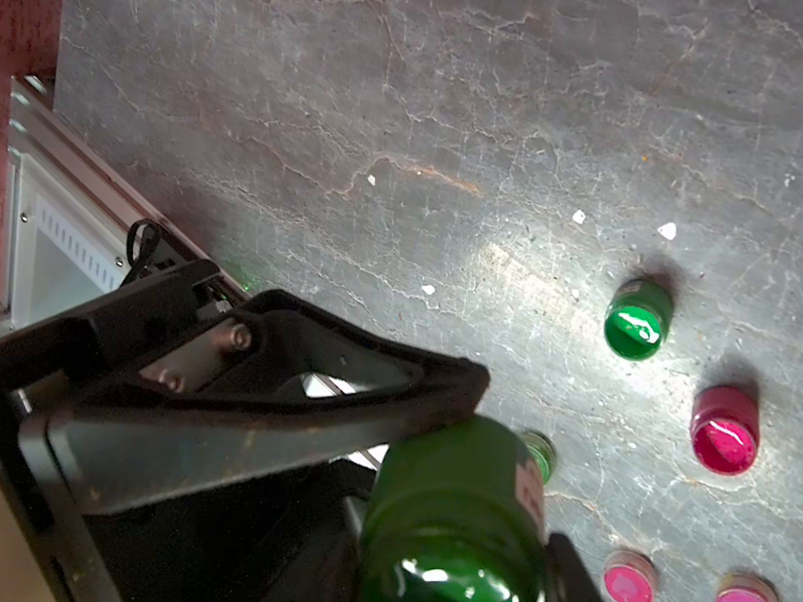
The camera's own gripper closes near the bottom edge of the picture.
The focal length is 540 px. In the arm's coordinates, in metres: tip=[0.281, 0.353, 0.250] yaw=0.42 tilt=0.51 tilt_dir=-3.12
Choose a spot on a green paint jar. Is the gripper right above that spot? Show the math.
Green paint jar: at (452, 555)
Going straight down, the gripper lands at: (459, 571)
Gap right in the image ≈ 0.003 m
Gap up in the image ≈ 0.012 m
Image right, in the arm's axes = (cos(yaw), sin(yaw)) = (cos(0.42), sin(0.42)) = (0.913, 0.408)
Image up, in the arm's axes = (-sin(yaw), cos(yaw)) = (-0.408, 0.913)
Move = gap right × image right + gap up × image up = 0.003 × (0.913, 0.408) + 0.012 × (-0.408, 0.913) = (-0.002, 0.012) m
Target = tip + move = (0.281, 0.353) + (-0.002, 0.012) = (0.279, 0.365) m
Length of the move = √((-0.002)² + 0.012²) = 0.012 m
Lined up (within 0.02 m)? 0.012 < 0.02, so yes
